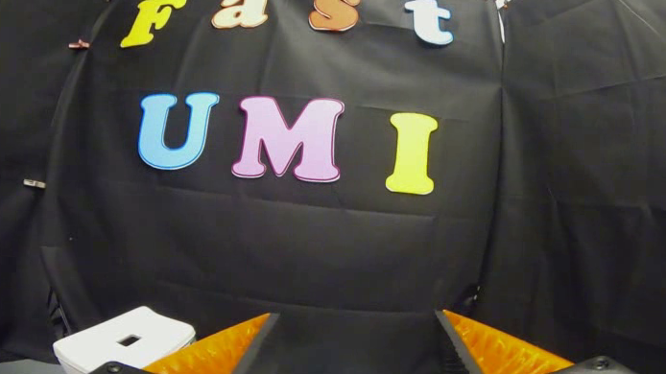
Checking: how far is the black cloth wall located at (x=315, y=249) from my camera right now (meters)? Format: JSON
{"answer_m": 0.997}
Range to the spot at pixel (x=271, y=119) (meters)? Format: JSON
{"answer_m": 1.045}
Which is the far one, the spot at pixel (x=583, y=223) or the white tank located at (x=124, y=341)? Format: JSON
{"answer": "spot at pixel (x=583, y=223)"}
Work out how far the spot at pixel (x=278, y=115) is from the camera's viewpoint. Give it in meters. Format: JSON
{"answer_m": 1.047}
